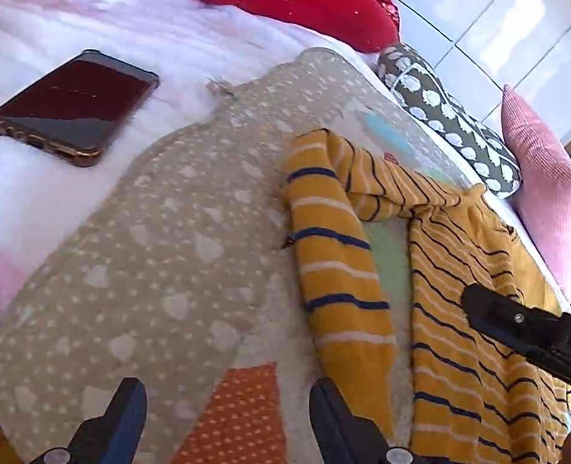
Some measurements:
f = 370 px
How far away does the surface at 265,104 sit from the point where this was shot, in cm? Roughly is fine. 34 cm
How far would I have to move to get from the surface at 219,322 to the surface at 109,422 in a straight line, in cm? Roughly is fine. 9 cm
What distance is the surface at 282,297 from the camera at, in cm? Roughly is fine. 20 cm
